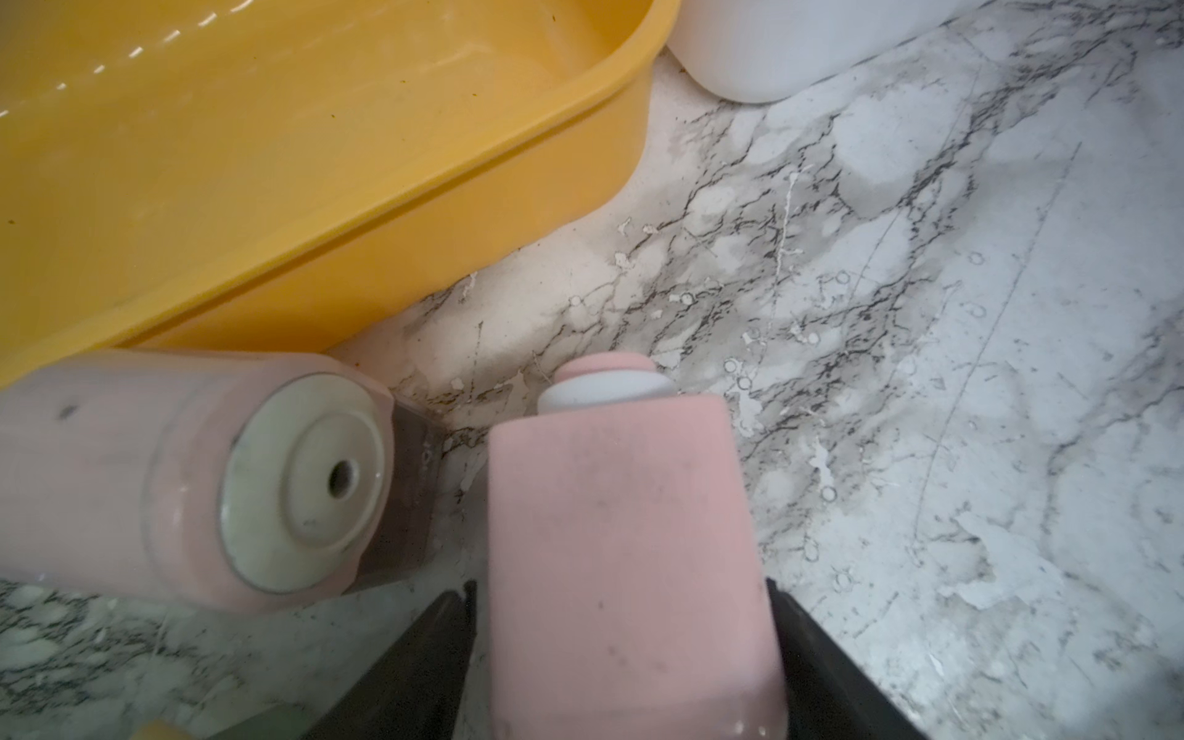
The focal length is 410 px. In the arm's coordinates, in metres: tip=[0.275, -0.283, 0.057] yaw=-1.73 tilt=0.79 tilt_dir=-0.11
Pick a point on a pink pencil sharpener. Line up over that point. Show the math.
Pink pencil sharpener: at (615, 512)
Spot straight below the gripper: (606, 610)
Error right in the image ≈ 0.004 m
Error up in the image ≈ 0.019 m
Image right, in the arm's axes = (cos(yaw), sin(yaw)) = (cos(-1.73), sin(-1.73)) = (-0.159, -0.987)
Image up, in the arm's axes = (-sin(yaw), cos(yaw)) = (0.987, -0.159)
Move = error right * image right + error up * image up = 0.004 * (-0.159, -0.987) + 0.019 * (0.987, -0.159) = (0.018, -0.007) m
Target = tip + move = (0.275, -0.283) + (0.018, -0.007) = (0.293, -0.290) m
Length of the move = sqrt(0.018^2 + (-0.007)^2) = 0.019 m
Lined up before the move (within 0.02 m)? 0.019 < 0.02, so yes
